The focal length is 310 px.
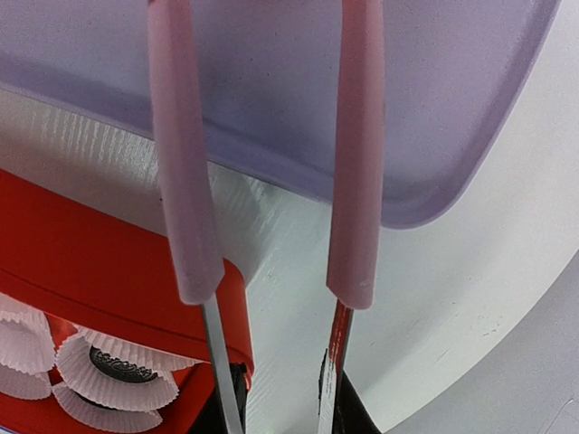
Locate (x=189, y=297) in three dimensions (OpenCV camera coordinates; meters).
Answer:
(-0.020, 0.017, 0.062)

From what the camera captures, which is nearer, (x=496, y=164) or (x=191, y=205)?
(x=191, y=205)

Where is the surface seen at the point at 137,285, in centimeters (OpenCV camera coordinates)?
(-5.4, 2.5, 10.4)

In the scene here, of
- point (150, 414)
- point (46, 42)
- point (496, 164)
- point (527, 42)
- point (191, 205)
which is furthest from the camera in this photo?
point (150, 414)

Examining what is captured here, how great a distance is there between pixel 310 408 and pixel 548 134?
0.976ft

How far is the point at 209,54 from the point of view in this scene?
99 millimetres

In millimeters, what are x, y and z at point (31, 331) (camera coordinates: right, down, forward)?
(-167, 76, 150)

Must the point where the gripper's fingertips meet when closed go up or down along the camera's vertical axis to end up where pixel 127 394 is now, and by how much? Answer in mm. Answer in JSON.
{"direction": "down", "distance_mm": 67}

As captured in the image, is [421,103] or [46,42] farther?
[421,103]

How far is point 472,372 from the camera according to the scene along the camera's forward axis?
296 millimetres

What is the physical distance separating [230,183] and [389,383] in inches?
9.92

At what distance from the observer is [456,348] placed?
0.826 ft

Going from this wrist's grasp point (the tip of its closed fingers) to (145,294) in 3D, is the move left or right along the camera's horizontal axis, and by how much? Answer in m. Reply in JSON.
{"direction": "left", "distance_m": 0.049}

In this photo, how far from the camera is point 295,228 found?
14.6cm

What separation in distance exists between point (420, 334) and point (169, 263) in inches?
7.80

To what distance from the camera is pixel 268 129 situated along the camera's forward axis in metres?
0.117

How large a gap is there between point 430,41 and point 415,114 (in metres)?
0.034

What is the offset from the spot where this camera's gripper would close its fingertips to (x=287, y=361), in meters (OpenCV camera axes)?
(0.004, 0.049, 0.111)

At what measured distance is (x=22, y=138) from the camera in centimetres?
9.9

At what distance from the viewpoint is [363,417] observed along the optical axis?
6.1 cm

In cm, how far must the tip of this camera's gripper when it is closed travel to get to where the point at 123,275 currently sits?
6.7

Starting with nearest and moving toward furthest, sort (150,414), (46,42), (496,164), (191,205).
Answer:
(191,205)
(46,42)
(496,164)
(150,414)

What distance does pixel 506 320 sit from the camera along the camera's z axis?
0.823 ft

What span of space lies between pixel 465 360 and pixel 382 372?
0.390 ft

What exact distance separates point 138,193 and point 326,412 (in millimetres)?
110

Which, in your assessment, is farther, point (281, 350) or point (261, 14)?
point (281, 350)

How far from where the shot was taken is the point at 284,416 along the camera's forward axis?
0.259 metres
